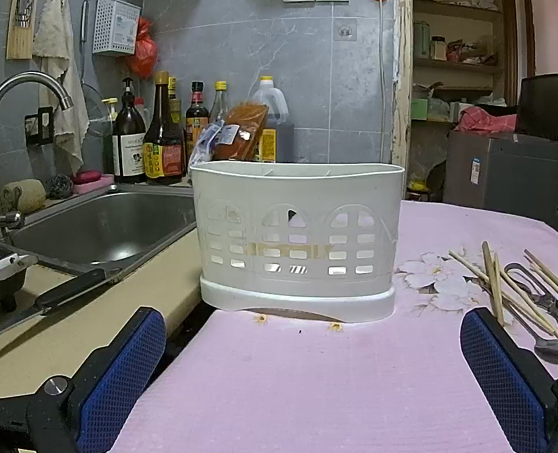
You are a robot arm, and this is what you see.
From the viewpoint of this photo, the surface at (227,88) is 887 mm away.
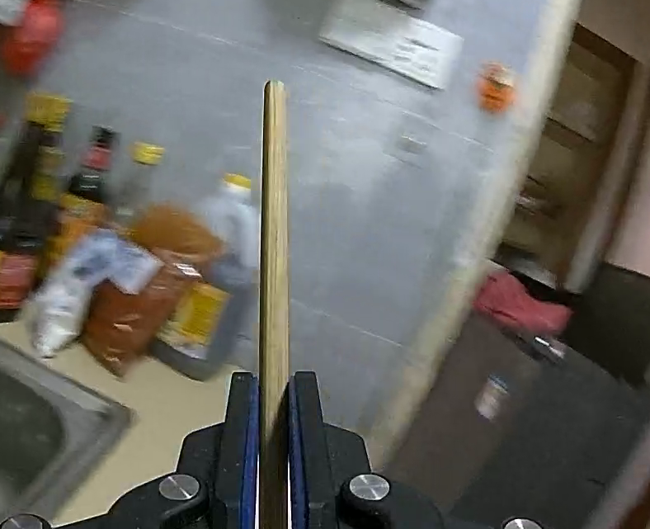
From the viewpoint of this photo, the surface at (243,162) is 661 mm away.
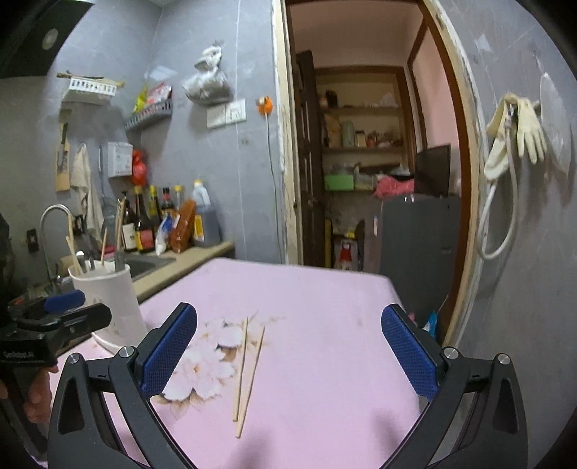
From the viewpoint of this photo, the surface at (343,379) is 209 mm away.
